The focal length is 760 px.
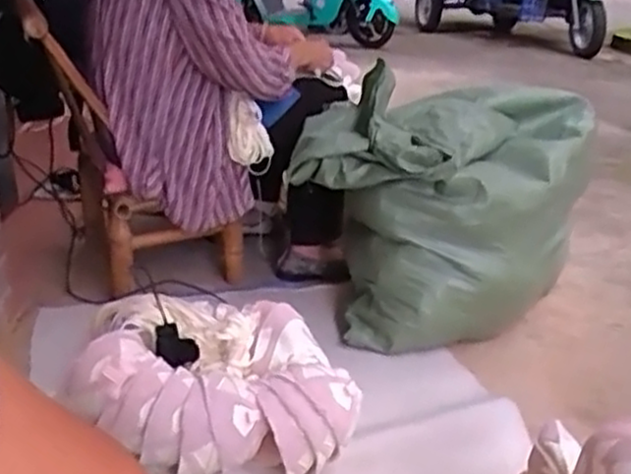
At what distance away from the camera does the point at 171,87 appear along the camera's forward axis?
146.5 centimetres

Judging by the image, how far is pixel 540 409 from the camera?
4.279ft

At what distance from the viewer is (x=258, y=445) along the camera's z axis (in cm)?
105.4

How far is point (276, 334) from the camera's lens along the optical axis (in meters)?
1.179

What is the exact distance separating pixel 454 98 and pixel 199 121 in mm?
510

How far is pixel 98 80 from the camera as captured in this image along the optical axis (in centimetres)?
146.3

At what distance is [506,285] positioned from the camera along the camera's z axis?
1.402 m

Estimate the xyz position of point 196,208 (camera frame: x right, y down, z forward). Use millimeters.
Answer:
(-242, -56, 1543)

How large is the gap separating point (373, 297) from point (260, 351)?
34.9cm

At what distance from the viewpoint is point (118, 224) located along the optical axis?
5.028 ft

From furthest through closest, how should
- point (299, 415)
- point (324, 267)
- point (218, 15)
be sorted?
point (324, 267) > point (218, 15) > point (299, 415)

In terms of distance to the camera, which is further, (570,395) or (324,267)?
(324,267)

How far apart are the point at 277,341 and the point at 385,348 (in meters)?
0.335

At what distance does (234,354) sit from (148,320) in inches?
6.51

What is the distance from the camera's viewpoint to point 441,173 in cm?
133.3

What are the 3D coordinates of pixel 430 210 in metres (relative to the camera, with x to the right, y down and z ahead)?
(0.208, -0.046, 1.367)

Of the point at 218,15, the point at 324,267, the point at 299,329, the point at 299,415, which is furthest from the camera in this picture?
the point at 324,267

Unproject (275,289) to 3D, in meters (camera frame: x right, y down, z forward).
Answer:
(-0.091, 0.120, 1.724)

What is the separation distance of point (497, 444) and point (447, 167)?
1.566 feet

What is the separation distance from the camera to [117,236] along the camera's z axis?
1550 mm

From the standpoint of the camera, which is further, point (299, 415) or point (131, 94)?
point (131, 94)

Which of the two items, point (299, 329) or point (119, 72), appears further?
point (119, 72)

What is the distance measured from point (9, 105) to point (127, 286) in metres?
0.465
